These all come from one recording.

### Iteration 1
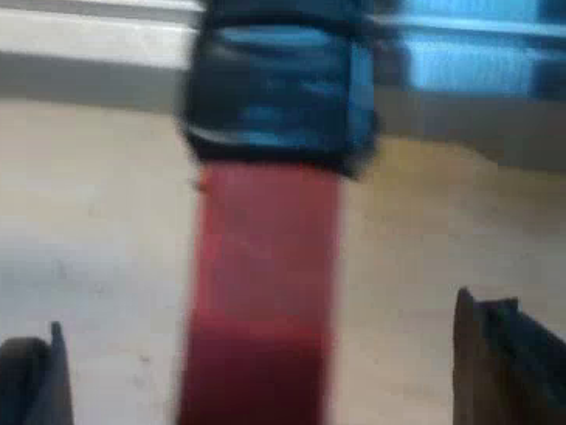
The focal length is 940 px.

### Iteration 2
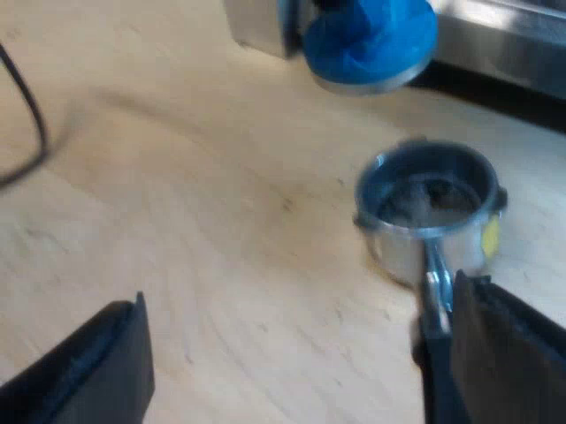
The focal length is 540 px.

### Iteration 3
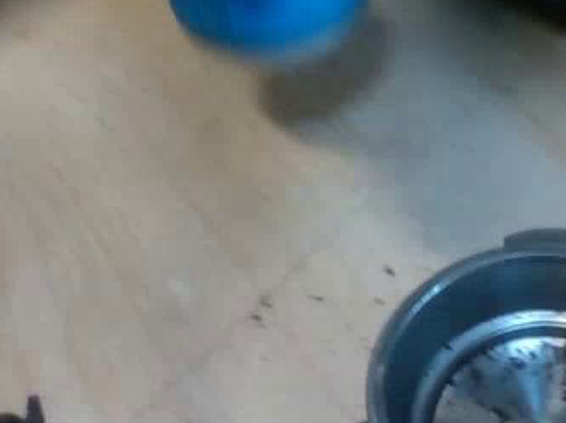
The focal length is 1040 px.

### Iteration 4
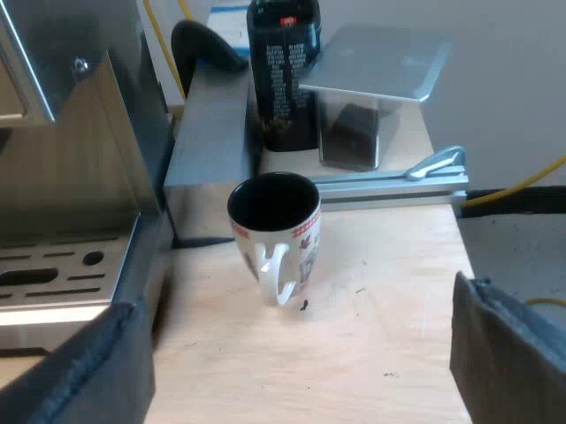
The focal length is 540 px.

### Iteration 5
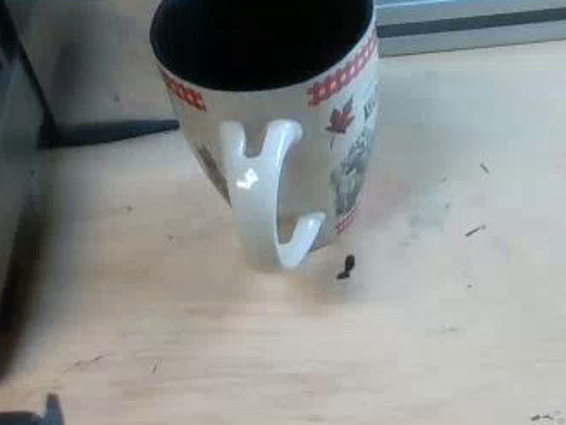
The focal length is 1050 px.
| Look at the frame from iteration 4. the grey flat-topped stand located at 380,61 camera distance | 61 cm |
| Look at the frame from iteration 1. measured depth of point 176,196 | 29 cm |
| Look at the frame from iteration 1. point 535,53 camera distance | 23 cm |
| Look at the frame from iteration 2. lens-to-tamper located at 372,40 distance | 19 cm |
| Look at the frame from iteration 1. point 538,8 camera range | 23 cm |
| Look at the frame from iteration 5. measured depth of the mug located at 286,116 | 36 cm |
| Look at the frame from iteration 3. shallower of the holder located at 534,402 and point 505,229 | the holder located at 534,402 |
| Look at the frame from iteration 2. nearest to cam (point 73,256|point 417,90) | point 73,256 |
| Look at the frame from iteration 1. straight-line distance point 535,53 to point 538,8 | 1 cm |
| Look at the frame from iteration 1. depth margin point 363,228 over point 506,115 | 4 cm |
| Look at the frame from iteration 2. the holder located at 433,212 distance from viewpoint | 25 cm |
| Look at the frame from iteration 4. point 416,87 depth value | 55 cm |
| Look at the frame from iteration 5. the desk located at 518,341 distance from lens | 40 cm |
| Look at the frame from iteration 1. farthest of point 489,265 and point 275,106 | point 489,265 |
